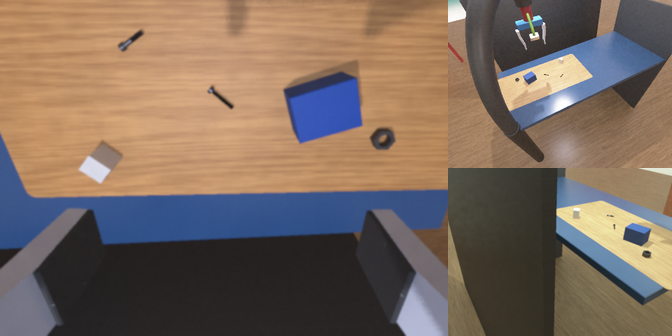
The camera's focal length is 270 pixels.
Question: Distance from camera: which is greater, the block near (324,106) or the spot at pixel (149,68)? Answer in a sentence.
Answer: Comparing how far the block near (324,106) and the spot at pixel (149,68) are from the camera, the farther is the spot at pixel (149,68).

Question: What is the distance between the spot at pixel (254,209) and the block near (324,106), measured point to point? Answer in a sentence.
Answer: The 3D distance between the spot at pixel (254,209) and the block near (324,106) comes to 19.6 cm.

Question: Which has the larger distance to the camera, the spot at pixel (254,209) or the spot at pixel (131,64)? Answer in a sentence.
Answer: Measured from the camera, the farther of the spot at pixel (254,209) and the spot at pixel (131,64) is the spot at pixel (254,209).

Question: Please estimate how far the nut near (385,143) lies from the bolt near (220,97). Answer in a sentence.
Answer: The estimated distance from the bolt near (220,97) to the nut near (385,143) is 23.1 cm.

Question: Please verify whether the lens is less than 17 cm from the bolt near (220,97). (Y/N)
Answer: N

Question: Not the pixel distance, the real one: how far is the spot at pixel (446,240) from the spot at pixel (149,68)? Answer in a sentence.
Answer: Between the spot at pixel (446,240) and the spot at pixel (149,68), the distance is 164.9 cm.

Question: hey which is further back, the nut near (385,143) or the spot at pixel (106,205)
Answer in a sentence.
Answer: In this photo, of the nut near (385,143) and the spot at pixel (106,205), the more distant one is the spot at pixel (106,205).

